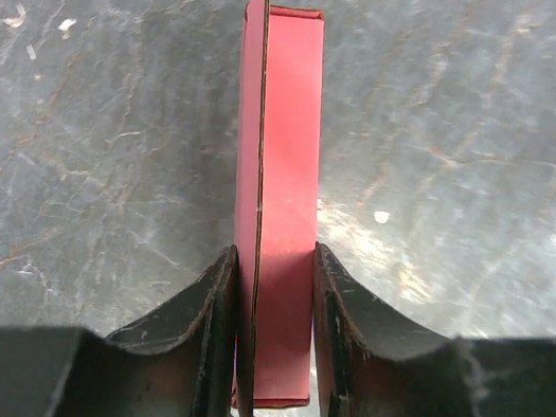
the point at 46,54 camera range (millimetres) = 215
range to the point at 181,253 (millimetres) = 227
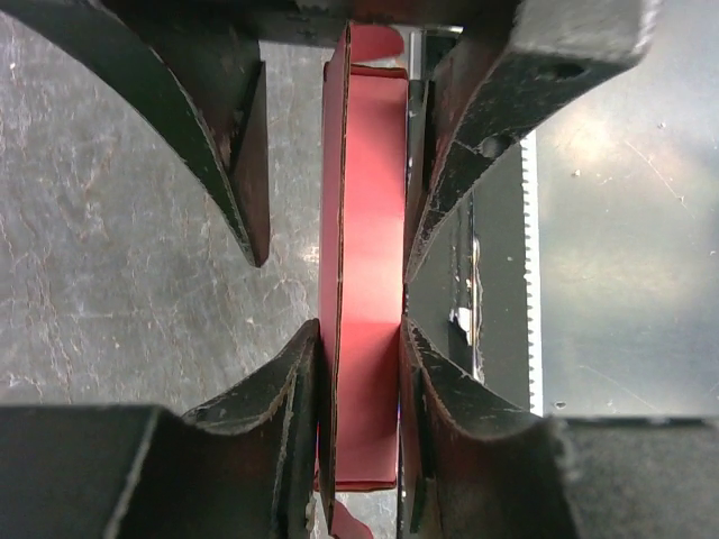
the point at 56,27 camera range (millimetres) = 74
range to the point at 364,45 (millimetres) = 129
